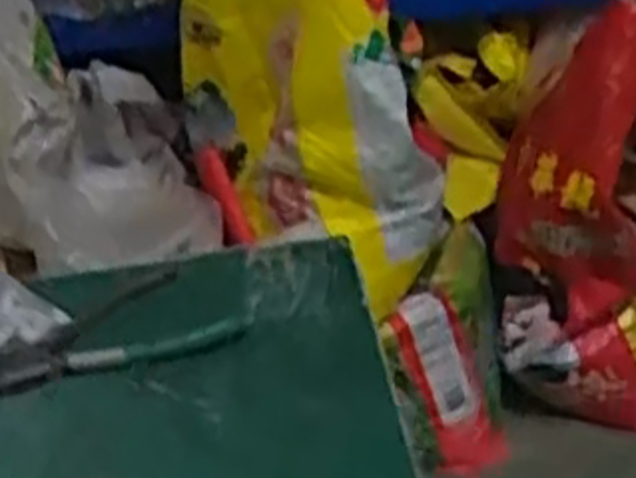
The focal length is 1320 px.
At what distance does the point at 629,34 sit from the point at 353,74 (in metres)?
0.432

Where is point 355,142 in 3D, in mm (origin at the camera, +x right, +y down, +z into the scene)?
(46, -116, 1606)

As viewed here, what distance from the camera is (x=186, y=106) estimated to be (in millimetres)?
1763

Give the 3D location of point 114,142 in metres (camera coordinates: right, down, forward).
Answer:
(-0.269, -0.127, 1.748)

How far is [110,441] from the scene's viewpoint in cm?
64.1

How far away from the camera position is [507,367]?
182.0 centimetres

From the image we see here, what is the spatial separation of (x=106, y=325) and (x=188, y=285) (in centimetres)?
5.8

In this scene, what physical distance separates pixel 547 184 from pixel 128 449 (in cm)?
118.7

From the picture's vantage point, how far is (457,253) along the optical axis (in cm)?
177.7

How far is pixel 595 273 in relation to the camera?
179.2 centimetres

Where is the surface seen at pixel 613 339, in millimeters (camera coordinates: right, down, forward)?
(410, 140, 1838)

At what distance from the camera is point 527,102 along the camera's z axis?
1.948 meters

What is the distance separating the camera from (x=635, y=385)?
6.082 ft

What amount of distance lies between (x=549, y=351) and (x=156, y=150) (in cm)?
61.5

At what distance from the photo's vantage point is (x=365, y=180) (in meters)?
1.640

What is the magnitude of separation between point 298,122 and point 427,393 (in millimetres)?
411

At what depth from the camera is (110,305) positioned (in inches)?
29.06

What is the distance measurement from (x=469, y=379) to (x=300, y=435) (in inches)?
45.65
